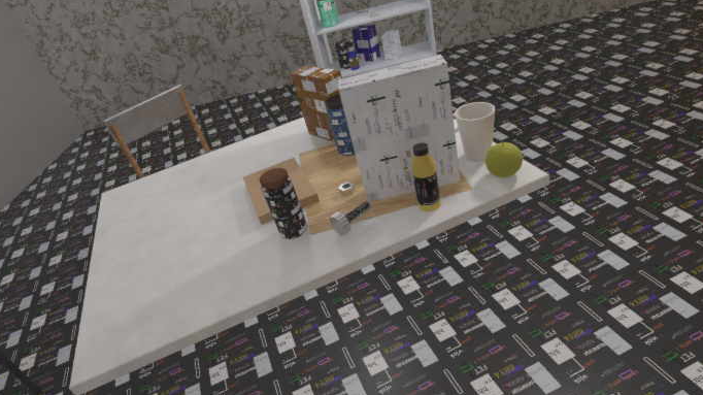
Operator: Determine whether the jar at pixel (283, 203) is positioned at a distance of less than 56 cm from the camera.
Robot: no
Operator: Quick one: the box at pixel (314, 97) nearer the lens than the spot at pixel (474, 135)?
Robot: no
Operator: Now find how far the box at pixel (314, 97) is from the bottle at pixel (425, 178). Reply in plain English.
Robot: Somewhere around 49.9 cm.
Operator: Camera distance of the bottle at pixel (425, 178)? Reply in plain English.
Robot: The bottle at pixel (425, 178) sits about 93.0 cm away.
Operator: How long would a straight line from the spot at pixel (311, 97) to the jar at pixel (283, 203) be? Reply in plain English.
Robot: Best guess: 45.6 cm.
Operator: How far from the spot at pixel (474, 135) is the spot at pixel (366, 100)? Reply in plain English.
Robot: About 27.9 cm, straight-line.
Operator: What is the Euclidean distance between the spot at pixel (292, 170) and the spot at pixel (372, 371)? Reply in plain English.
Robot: Looks like 93.3 cm.
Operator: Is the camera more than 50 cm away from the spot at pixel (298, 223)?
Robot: yes
